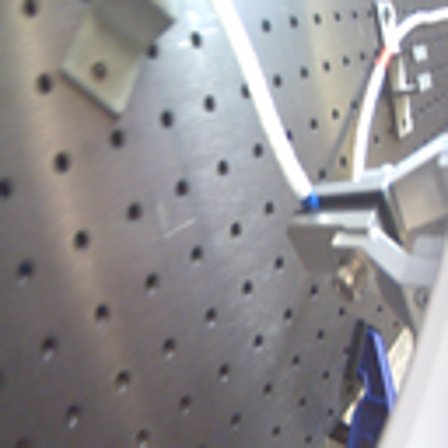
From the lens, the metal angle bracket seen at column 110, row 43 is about 5.5 inches away.
